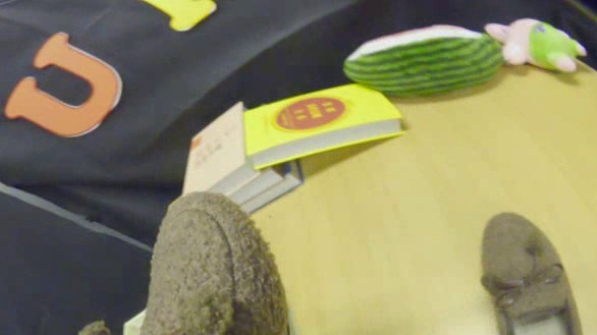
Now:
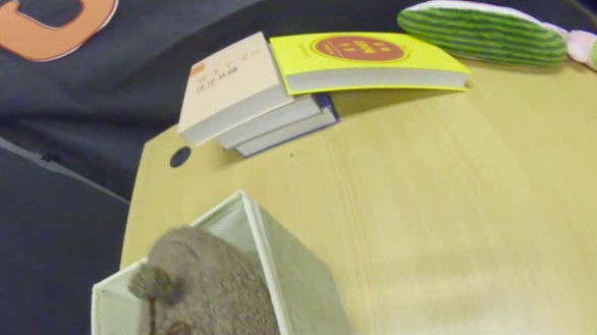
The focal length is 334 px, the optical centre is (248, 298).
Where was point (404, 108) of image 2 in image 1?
[352, 162]
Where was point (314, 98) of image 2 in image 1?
[276, 169]
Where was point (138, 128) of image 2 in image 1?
[163, 192]
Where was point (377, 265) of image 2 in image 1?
[325, 300]
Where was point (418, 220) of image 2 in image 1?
[355, 261]
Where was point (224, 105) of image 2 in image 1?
[214, 180]
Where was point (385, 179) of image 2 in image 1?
[334, 230]
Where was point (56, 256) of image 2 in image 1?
[105, 301]
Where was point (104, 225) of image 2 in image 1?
[145, 275]
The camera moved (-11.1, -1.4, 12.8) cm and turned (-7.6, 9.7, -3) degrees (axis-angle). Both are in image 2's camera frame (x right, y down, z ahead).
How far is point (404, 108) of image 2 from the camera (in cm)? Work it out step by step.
Same point in image 1: (352, 162)
Lens distortion: too large to triangulate
Depth by eye: about 35.5 cm
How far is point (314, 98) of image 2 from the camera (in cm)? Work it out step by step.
Same point in image 1: (276, 169)
Lens distortion: too large to triangulate
Depth by eye: about 37.4 cm
